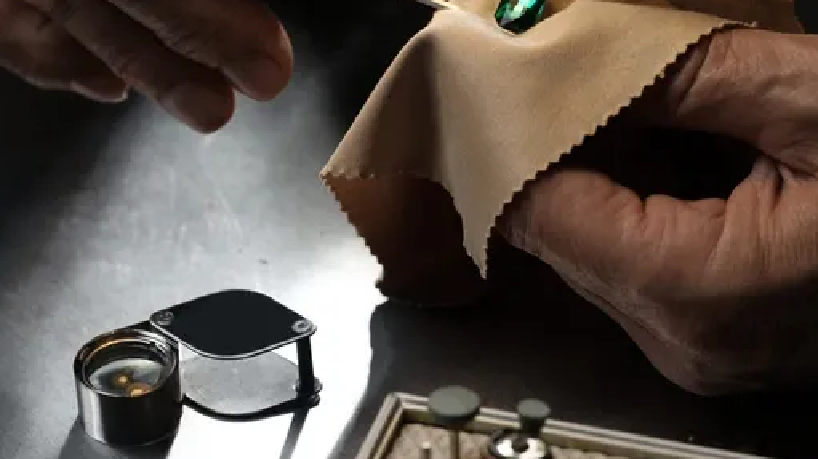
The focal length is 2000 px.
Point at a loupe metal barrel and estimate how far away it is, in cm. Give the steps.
Pixel: (128, 387)
Opposite edges: (120, 330), (138, 445)
Size in the image = √((138 − 120)² + (445 − 330)²) = 116 px
Real size ≈ 3.1 cm
Distance = focal length × real size ÷ size in the image = 2000 × 3.1 ÷ 116 = 53.4 cm
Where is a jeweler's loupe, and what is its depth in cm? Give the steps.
Pixel: (152, 363)
Opposite edges: (79, 399), (312, 325)
Size in the image = √((312 − 79)² + (399 − 325)²) = 244 px
Real size ≈ 6.7 cm
Distance = focal length × real size ÷ size in the image = 2000 × 6.7 ÷ 244 = 54.9 cm
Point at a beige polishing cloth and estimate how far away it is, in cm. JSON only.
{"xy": [524, 96], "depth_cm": 51.6}
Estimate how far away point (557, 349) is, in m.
0.57
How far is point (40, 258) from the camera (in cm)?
60.5
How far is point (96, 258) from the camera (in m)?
0.61
